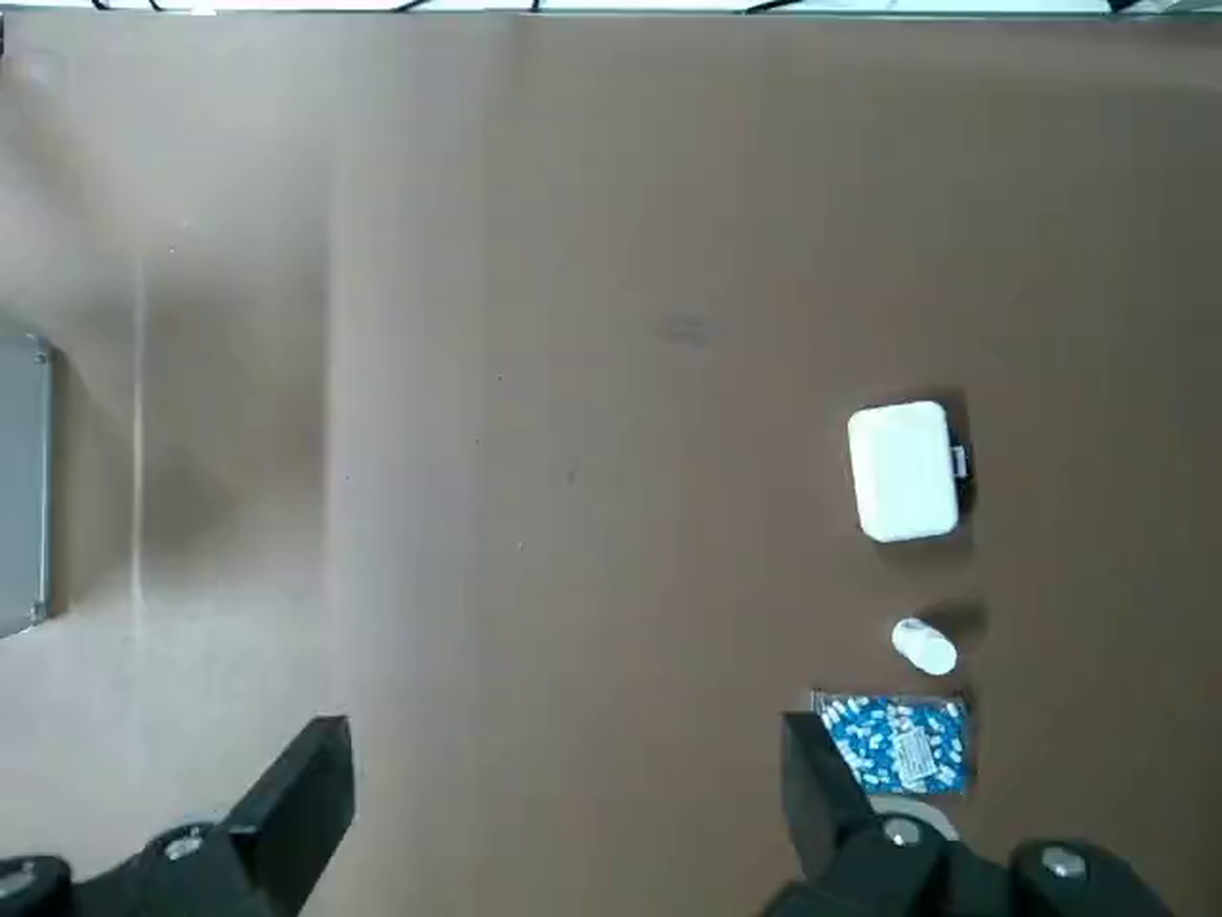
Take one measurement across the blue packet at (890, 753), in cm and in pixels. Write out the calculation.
Real span ≈ 8.1 cm
Edges: (890, 696), (890, 791)
Apparent span = 791 - 696 = 95 px
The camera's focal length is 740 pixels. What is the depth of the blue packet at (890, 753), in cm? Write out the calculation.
Depth = focal length * real span / apparent span = 740 * 8.1 / 95 = 63.1 cm
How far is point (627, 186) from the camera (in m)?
0.62
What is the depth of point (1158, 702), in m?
0.63
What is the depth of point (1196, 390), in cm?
61.9
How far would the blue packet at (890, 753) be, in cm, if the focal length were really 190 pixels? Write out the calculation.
Depth = focal length * real span / apparent span = 190 * 8.1 / 95 = 16.2 cm
